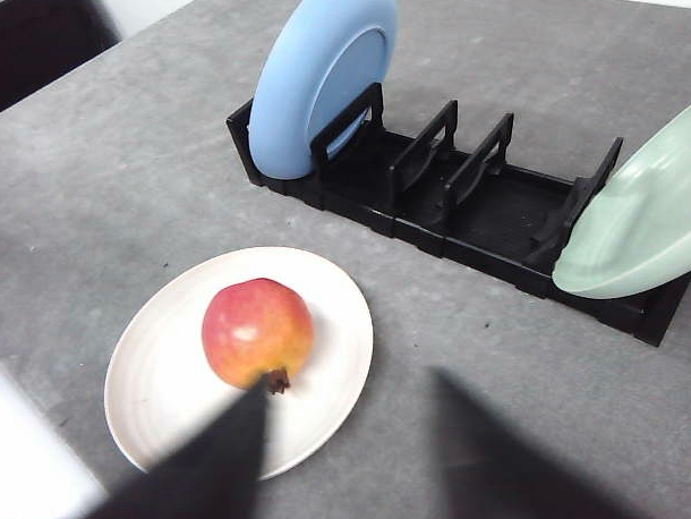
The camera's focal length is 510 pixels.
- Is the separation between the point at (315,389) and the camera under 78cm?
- Yes.
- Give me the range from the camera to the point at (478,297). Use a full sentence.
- In this image, the depth of the point at (478,297) is roughly 40.6cm.
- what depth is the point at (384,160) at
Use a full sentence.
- The z-distance from the camera to the point at (384,160) is 52.7cm.
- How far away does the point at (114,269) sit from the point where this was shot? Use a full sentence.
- The depth at the point at (114,269) is 50.0cm.
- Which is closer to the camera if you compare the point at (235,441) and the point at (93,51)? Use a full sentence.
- Between the point at (235,441) and the point at (93,51), the one that comes first in depth is the point at (235,441).
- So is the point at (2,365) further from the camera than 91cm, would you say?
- No.
